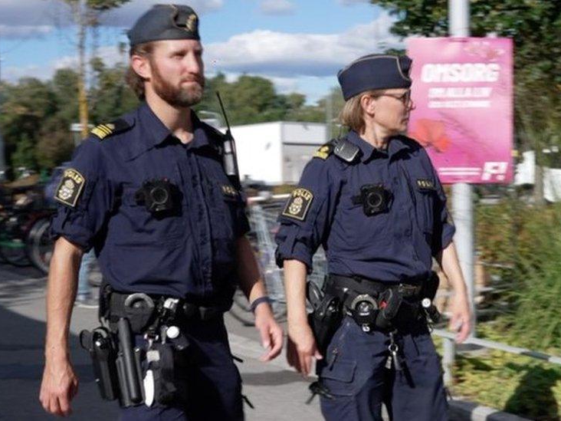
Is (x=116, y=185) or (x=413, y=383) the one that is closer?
(x=116, y=185)

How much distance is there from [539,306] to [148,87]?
4.07 metres

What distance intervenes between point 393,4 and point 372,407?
6.53 metres

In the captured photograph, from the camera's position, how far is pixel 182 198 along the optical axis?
3454 mm

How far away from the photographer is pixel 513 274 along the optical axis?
7260 mm

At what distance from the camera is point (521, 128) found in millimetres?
7672

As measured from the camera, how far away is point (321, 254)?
931cm

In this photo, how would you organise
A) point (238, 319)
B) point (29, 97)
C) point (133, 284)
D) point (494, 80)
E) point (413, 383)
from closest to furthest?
point (133, 284)
point (413, 383)
point (494, 80)
point (238, 319)
point (29, 97)

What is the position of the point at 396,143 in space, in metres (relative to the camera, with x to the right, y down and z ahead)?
(0.47, -0.27, 4.31)

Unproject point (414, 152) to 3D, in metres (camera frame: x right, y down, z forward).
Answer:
(0.55, -0.24, 4.33)

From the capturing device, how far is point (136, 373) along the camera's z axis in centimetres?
336

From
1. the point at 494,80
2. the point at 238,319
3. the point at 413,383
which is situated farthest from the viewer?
the point at 238,319

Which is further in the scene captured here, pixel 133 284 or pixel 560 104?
pixel 560 104

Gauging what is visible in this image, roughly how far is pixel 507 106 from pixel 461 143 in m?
0.39

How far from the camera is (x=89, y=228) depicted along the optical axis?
3.40m

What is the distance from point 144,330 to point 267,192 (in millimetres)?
11680

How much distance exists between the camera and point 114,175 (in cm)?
343

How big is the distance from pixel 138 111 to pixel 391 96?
113 cm

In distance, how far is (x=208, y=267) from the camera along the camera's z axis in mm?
3482

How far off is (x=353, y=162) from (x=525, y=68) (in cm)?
551

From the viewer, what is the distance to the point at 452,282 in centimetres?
432

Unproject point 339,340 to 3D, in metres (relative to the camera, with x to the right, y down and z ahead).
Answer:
(0.23, 0.51, 4.10)
